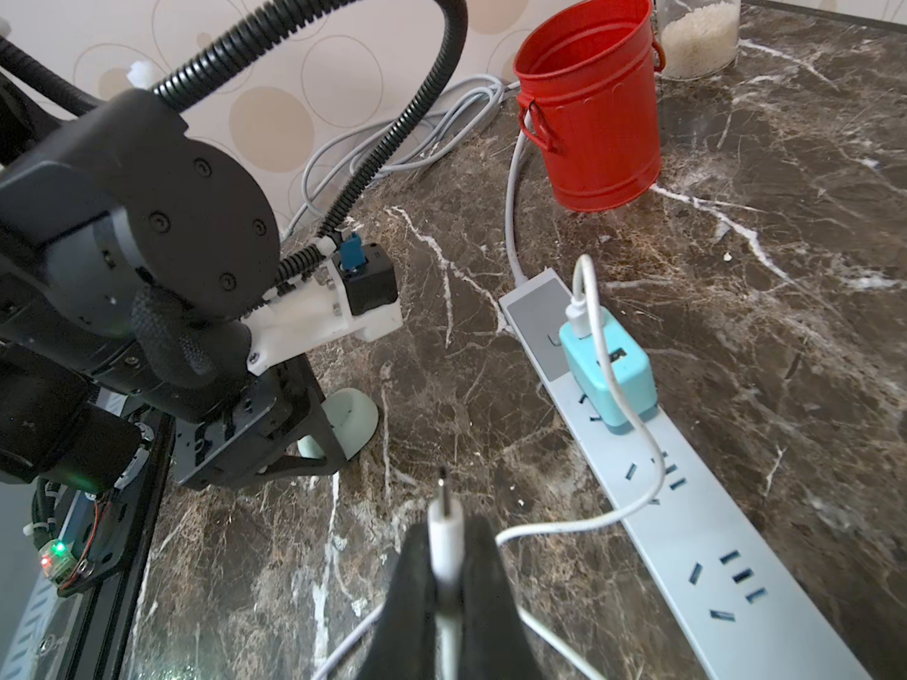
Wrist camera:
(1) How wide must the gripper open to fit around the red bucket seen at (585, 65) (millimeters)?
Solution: 95 mm.
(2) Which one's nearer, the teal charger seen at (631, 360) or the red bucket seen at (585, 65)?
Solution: The teal charger.
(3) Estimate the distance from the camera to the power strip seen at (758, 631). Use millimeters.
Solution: 147 mm.
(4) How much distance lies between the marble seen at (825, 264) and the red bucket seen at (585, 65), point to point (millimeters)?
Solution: 181 mm.
